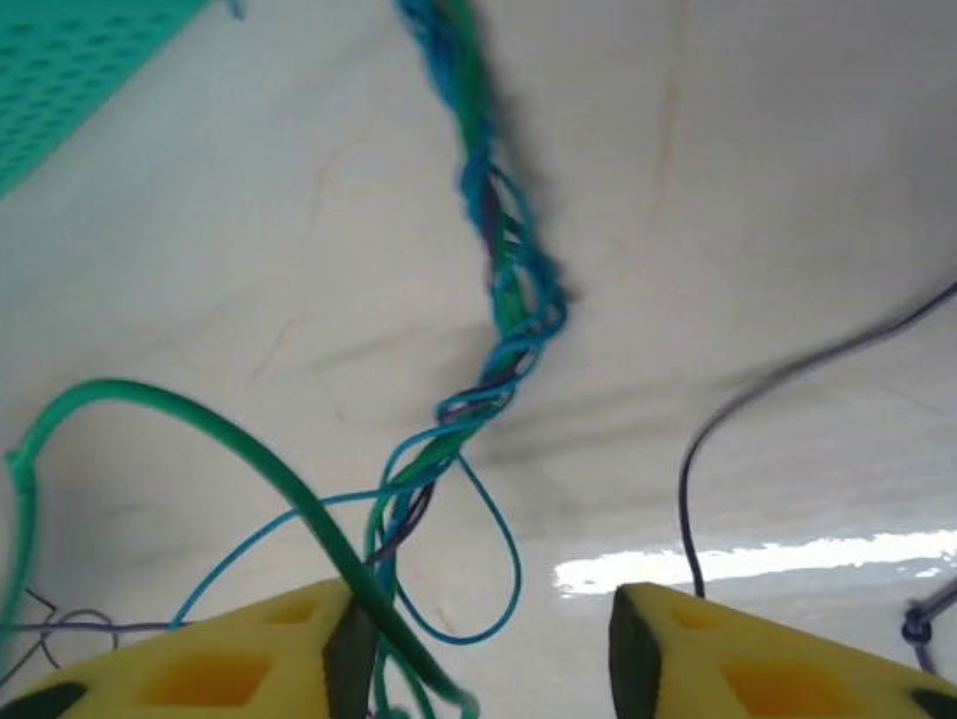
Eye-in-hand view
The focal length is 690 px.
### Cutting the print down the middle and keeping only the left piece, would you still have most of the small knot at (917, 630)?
No.

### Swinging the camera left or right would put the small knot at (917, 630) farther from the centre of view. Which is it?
Left.

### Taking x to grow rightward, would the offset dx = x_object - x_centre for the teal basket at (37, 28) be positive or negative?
Negative.

